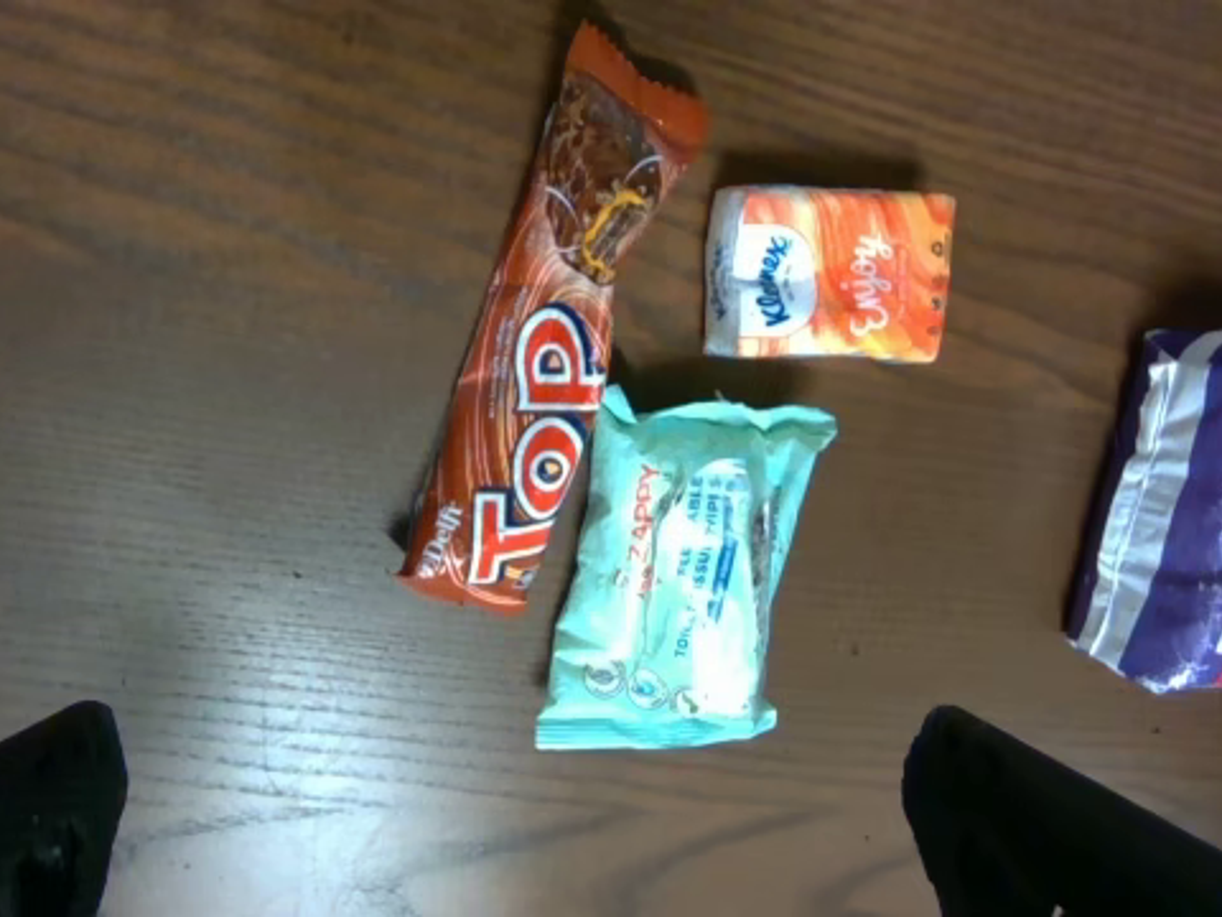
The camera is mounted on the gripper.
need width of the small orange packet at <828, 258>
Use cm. I'd put it at 4.8cm.
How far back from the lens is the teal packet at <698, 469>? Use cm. Its depth is about 25.5cm.
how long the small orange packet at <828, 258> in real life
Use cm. Approximately 7.5cm.
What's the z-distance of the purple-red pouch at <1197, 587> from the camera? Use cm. It's roughly 29.1cm from the lens.
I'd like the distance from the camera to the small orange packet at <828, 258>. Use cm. The small orange packet at <828, 258> sits about 24.6cm away.
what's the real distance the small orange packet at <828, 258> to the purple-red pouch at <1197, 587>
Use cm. ~18.8cm
